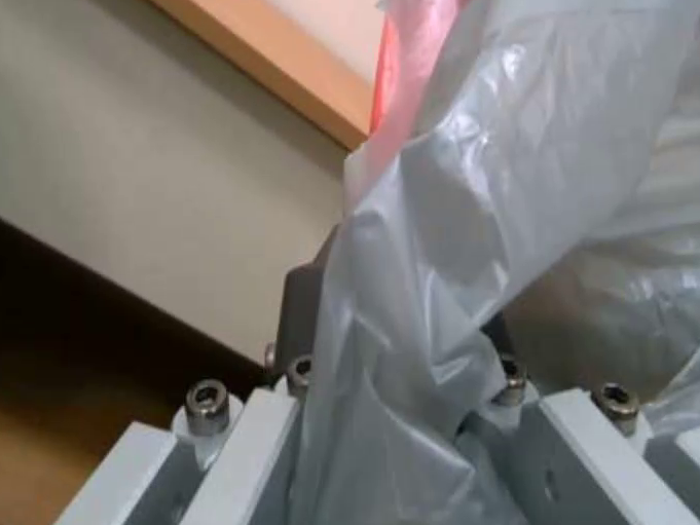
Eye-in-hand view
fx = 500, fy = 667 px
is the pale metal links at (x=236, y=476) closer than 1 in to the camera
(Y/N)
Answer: N
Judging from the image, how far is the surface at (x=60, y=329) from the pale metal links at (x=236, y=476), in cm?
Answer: 59 cm
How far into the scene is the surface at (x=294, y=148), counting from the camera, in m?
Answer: 0.32 m
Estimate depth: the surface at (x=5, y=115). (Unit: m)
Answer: 0.29 m
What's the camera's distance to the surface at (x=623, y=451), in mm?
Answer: 78 mm
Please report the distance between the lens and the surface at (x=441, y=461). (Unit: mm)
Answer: 88 mm
